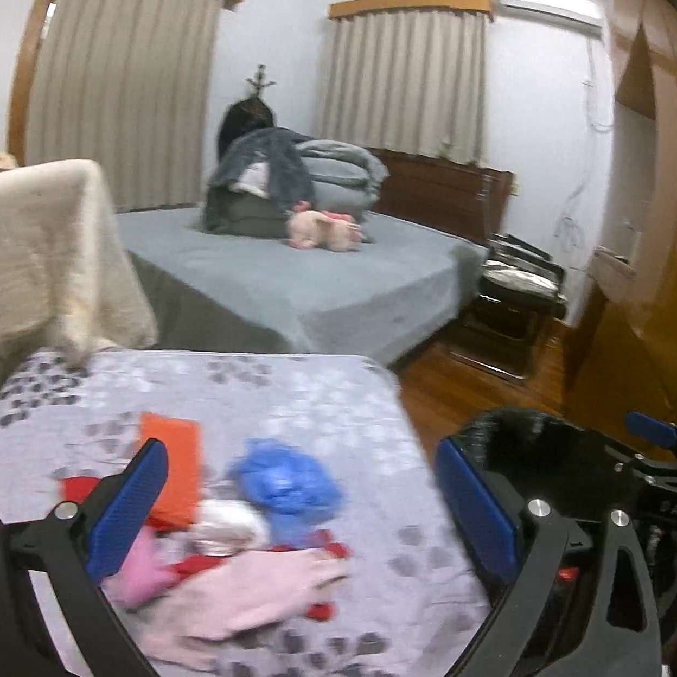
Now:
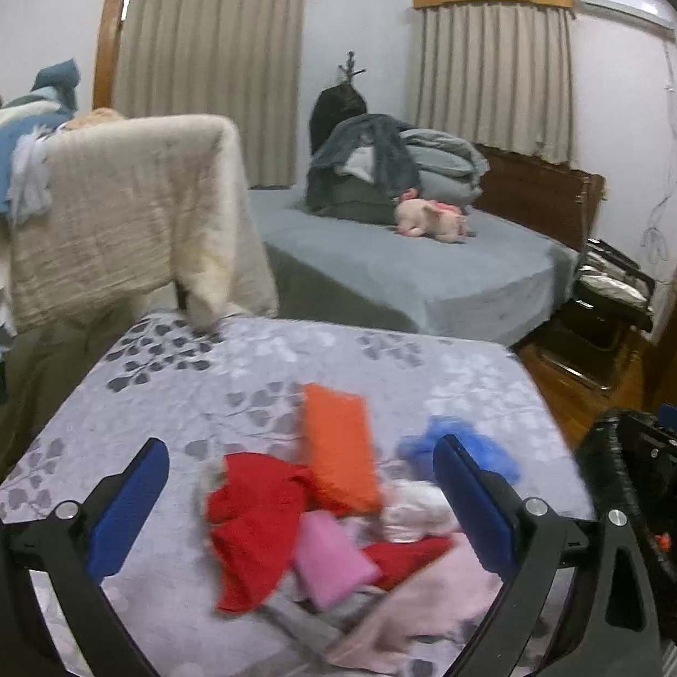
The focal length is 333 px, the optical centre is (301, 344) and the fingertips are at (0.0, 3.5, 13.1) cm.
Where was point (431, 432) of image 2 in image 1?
[252, 453]
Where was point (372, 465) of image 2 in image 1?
[195, 486]
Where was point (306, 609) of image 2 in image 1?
[125, 608]
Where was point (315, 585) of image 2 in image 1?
[124, 589]
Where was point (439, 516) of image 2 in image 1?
[243, 533]
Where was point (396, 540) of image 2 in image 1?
[210, 553]
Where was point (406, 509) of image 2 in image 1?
[208, 526]
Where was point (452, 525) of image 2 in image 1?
[260, 541]
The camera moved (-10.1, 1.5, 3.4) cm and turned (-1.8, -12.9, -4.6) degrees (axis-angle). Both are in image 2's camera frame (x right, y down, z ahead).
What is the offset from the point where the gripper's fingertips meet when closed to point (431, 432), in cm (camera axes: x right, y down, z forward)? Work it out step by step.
In image 1: (252, 453)
Lens distortion: too large to triangulate
Depth by eye ≈ 26.3 cm
Right of the camera ≈ 11.2 cm
Down from the camera ≈ 7.5 cm
Offset = (right, down, depth) − fingertips = (11.2, 7.5, 26.3) − (0.0, 3.5, 13.1) = (11.2, 4.0, 13.2) cm
Would closing now pinch that exact spot? no
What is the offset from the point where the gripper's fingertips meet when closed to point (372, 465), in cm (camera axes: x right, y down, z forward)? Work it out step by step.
In image 1: (195, 486)
Lens distortion: too large to triangulate
Depth by eye ≈ 25.8 cm
Right of the camera ≈ 5.9 cm
Down from the camera ≈ 10.0 cm
Offset = (right, down, depth) − fingertips = (5.9, 10.0, 25.8) − (0.0, 3.5, 13.1) = (5.9, 6.5, 12.7) cm
Would closing now pinch that exact spot? no
